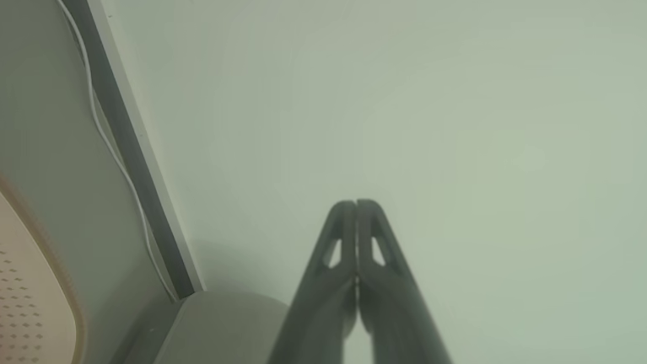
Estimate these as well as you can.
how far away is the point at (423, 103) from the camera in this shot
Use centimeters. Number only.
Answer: 70.2
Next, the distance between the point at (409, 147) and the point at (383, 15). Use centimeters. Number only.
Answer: 23.6
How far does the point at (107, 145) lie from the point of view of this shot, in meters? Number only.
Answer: 0.802
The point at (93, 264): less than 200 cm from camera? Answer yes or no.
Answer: yes
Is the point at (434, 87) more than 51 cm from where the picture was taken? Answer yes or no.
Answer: yes
